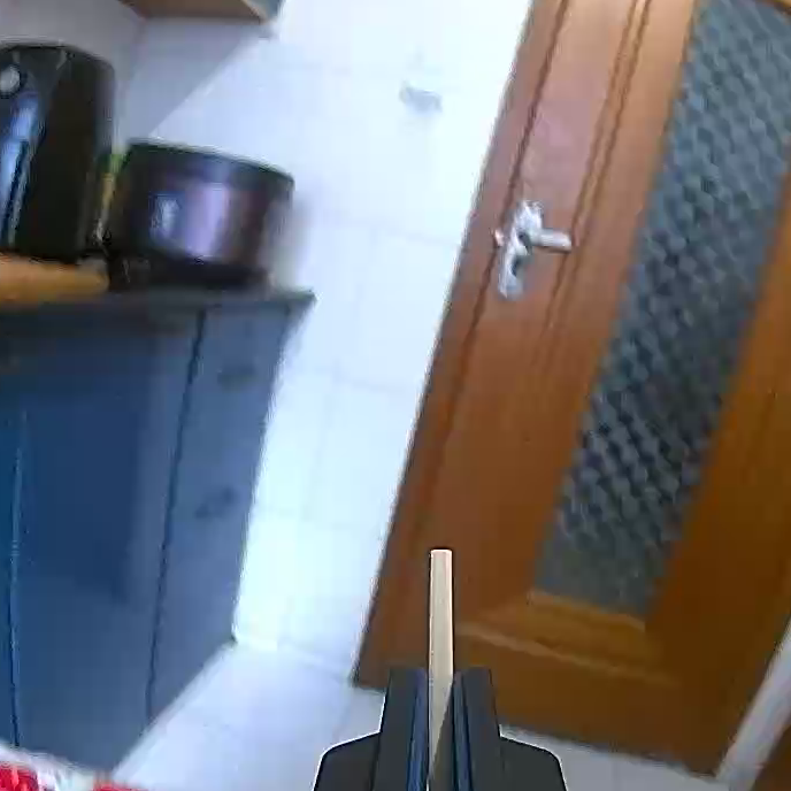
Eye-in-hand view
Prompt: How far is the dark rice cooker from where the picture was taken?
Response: Approximately 38.9in.

